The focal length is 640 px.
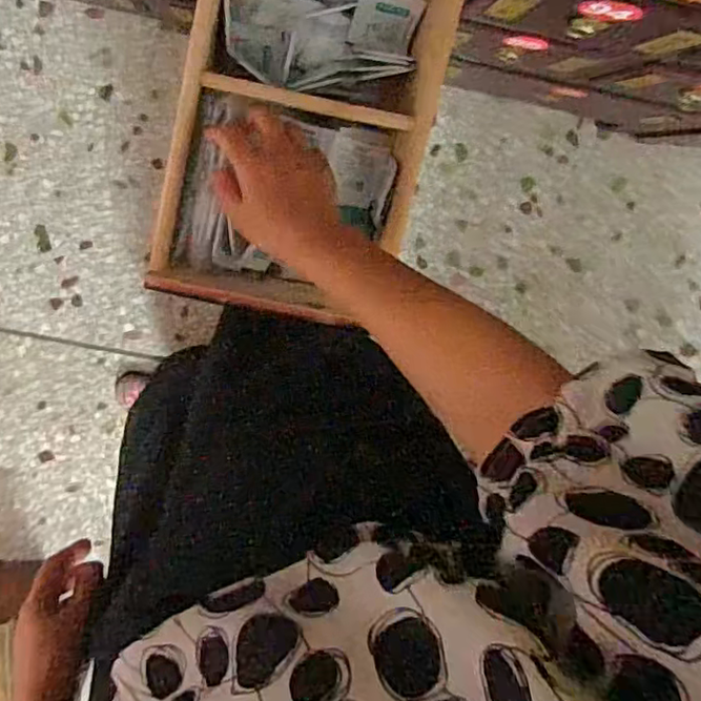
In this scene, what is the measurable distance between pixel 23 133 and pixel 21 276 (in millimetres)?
260

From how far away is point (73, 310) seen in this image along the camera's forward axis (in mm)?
1147

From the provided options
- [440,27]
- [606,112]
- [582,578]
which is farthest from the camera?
[606,112]

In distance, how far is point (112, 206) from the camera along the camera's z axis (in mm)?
1115

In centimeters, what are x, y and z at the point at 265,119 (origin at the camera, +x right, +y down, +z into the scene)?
(-6.8, -18.6, 48.2)

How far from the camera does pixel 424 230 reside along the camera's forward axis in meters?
1.208

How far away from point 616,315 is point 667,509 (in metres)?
1.140

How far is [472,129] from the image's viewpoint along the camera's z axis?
3.834ft

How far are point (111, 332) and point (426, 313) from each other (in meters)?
0.898

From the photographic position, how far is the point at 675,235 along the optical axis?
127.9 centimetres

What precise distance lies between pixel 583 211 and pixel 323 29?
0.812m

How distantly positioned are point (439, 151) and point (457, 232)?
0.156 m

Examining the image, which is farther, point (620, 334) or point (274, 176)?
point (620, 334)

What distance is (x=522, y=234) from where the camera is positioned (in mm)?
1241

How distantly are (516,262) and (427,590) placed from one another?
1.081 metres

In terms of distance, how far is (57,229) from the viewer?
1105 mm

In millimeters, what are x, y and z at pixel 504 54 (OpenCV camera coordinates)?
(179, -350, 724)

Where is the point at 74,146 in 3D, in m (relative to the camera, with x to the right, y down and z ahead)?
(-0.497, -0.370, 1.068)

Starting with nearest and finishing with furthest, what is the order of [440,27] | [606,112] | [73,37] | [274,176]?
[274,176], [440,27], [73,37], [606,112]

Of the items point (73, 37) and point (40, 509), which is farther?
point (40, 509)

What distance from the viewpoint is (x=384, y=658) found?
243mm

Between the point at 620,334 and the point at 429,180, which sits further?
the point at 620,334

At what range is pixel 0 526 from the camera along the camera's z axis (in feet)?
4.126
